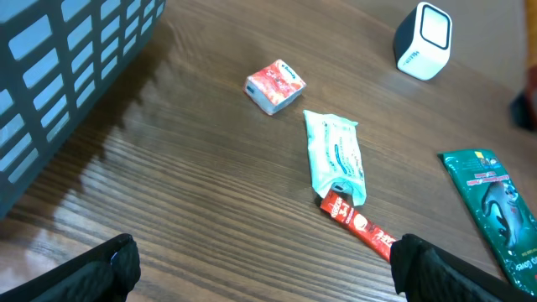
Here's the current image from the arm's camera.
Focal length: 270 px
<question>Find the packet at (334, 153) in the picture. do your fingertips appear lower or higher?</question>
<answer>lower</answer>
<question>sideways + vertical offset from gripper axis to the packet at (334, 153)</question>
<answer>3.1 inches right / 2.9 inches down</answer>
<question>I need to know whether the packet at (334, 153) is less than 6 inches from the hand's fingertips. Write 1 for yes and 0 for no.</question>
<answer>0</answer>
